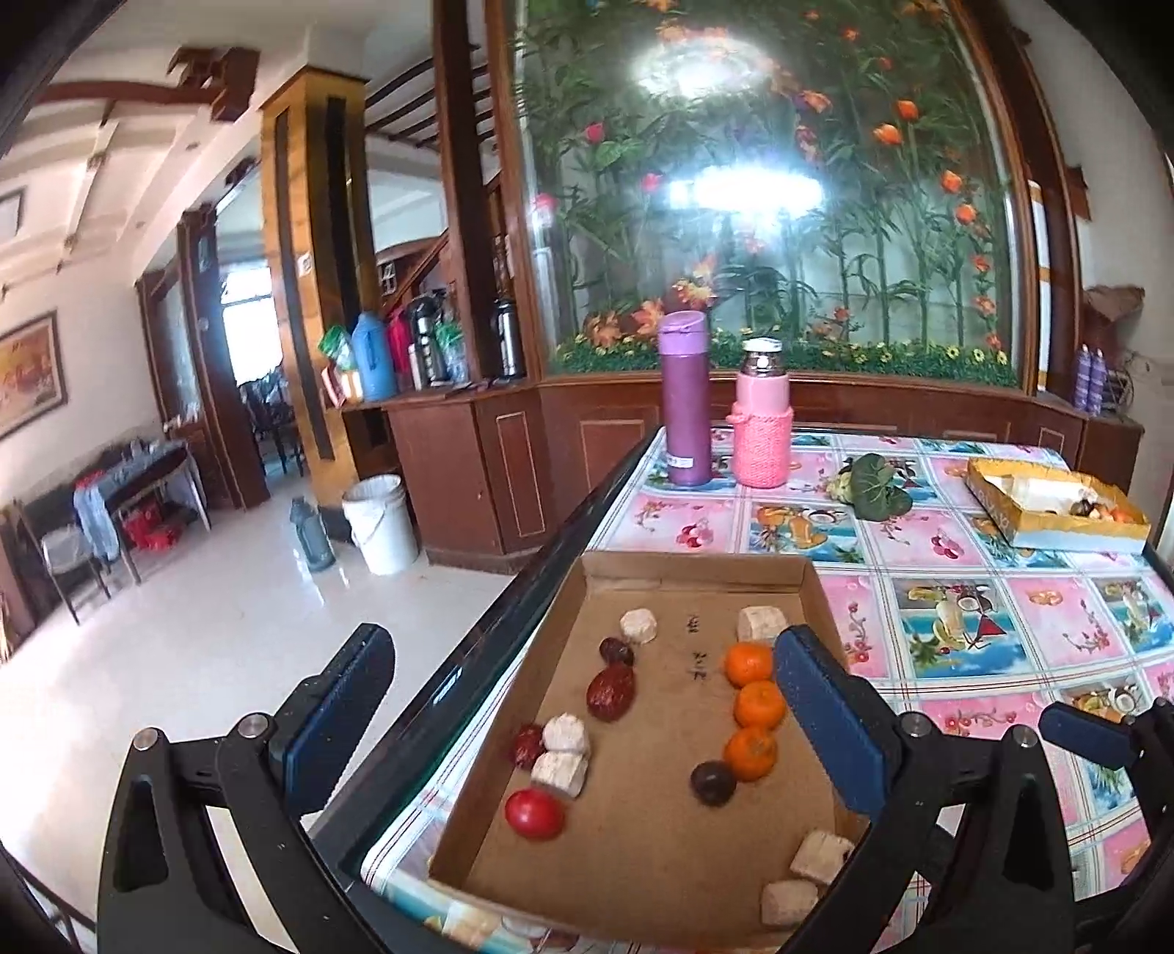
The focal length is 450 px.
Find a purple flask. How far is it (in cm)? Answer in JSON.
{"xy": [682, 339], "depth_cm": 51.5}
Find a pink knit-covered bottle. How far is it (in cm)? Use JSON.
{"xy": [760, 415], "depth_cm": 51.3}
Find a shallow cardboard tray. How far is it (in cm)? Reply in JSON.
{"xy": [650, 866], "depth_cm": 17.2}
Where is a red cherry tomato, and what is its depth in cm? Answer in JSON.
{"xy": [536, 816], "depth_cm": 18.5}
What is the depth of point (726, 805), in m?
0.197
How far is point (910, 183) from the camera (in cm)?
89.2
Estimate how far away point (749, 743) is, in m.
0.209
